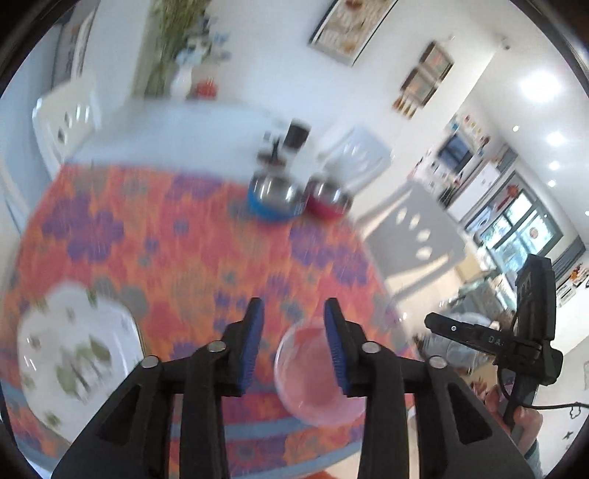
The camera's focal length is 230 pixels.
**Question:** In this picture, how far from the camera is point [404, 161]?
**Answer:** 147.5 centimetres.

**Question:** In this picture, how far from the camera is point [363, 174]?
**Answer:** 90.3 centimetres.

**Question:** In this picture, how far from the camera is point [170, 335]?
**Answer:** 24.2 centimetres.

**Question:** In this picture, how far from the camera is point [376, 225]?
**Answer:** 84.2 centimetres.

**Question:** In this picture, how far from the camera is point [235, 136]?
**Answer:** 66.6 centimetres.

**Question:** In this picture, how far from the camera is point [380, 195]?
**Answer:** 173.4 centimetres.

